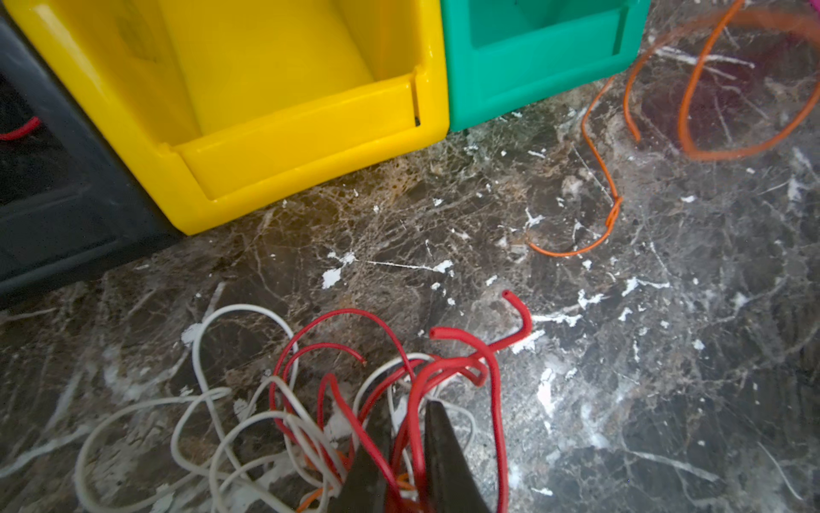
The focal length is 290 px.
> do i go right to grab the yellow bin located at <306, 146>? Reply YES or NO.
NO
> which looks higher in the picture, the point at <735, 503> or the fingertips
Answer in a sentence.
The fingertips are higher in the picture.
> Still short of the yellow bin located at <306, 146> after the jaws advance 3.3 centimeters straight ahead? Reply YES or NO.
YES
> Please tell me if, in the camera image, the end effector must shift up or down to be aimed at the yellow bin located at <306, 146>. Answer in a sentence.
In the camera picture, the vertical way to aim at the yellow bin located at <306, 146> is up.
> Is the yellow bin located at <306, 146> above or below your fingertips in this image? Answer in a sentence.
The yellow bin located at <306, 146> appears above the fingertips in the image.
